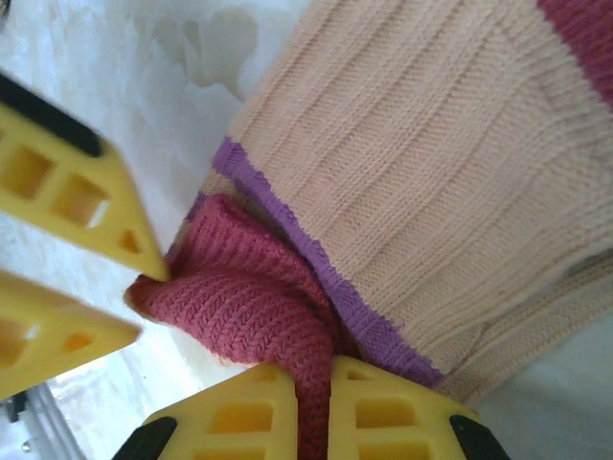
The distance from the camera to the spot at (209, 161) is 13.4cm.
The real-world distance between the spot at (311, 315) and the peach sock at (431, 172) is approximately 4.1cm.
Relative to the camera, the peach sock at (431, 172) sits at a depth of 7.5cm.
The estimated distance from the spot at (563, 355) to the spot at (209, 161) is 11.6cm.
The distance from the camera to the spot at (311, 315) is 8.7cm.
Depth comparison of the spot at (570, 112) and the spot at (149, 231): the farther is the spot at (149, 231).
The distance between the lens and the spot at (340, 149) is 8.6cm.
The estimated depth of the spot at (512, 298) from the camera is 7.1cm.
